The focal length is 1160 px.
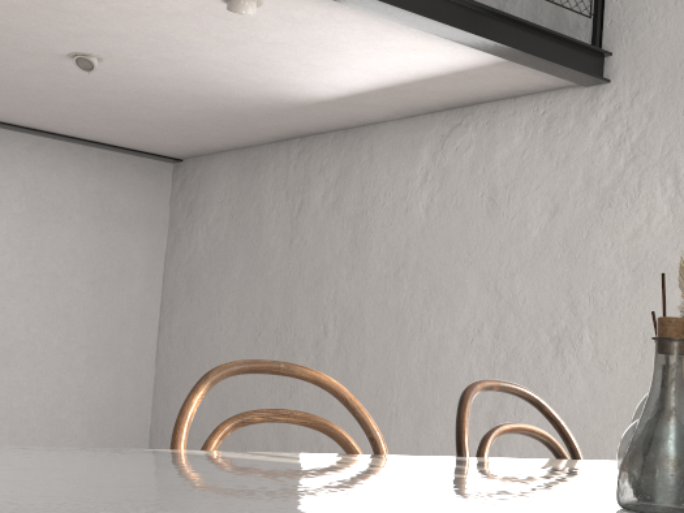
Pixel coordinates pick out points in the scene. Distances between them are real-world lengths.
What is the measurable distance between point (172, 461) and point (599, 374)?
438 centimetres

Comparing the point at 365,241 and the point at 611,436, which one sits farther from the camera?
the point at 365,241

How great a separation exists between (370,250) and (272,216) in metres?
1.08

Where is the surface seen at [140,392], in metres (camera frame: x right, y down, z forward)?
(-1.52, 1.03, 8.68)

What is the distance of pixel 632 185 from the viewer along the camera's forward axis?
553 centimetres

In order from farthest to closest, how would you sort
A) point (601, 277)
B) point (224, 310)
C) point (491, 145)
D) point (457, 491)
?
1. point (224, 310)
2. point (491, 145)
3. point (601, 277)
4. point (457, 491)

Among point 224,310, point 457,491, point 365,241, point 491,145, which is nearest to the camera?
point 457,491

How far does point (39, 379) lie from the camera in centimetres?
819

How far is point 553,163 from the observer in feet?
19.5

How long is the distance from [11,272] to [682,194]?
15.7 ft

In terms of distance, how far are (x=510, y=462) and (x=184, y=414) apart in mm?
547

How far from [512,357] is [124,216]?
148 inches

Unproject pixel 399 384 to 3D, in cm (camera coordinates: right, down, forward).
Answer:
(33, 74, 663)

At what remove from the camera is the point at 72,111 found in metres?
7.41

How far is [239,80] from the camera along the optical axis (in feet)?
20.6

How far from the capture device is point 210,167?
8515 mm

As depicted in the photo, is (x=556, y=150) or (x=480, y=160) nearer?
(x=556, y=150)

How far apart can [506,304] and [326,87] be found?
1.52 meters

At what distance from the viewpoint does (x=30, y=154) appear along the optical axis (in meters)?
8.21

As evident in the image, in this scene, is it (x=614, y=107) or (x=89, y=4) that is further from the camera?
(x=614, y=107)

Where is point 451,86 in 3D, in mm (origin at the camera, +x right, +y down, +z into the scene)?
(572, -886, 6077)

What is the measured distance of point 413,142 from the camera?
680cm

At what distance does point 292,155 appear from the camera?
7.73m
